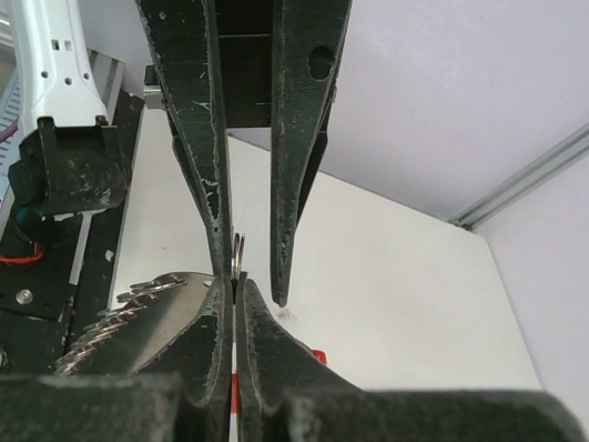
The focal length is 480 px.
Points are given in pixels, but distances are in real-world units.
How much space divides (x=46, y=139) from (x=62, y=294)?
0.162 meters

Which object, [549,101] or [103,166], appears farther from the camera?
[549,101]

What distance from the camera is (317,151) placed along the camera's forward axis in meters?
0.179

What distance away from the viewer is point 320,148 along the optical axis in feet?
0.597

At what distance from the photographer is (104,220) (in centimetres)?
52.0

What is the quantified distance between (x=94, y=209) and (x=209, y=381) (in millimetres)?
357

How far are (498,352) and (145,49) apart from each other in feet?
2.334

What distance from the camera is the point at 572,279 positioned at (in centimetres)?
82.2

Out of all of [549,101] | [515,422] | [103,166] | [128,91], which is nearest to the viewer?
[515,422]

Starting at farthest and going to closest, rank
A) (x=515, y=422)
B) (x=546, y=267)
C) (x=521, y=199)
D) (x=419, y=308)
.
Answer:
(x=521, y=199), (x=546, y=267), (x=419, y=308), (x=515, y=422)

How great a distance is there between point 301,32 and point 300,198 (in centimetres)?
5.1

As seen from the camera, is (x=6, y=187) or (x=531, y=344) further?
(x=531, y=344)

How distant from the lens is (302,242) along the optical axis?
0.680 meters

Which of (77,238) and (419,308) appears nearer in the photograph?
(77,238)

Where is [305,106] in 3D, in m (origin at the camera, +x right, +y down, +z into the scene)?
(0.003, -0.034, 0.145)

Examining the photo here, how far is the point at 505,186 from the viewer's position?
95.5 centimetres

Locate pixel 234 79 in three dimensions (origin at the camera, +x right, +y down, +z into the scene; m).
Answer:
(-0.022, -0.051, 0.172)

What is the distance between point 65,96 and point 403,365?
0.528 meters

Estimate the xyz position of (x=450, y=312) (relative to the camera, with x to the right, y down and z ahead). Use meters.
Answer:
(0.244, 0.145, 0.785)

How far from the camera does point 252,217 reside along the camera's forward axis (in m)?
0.652

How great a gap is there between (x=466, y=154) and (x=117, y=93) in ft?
1.971

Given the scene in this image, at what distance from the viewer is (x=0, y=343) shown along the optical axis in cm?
38.2

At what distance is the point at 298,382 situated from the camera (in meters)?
0.074
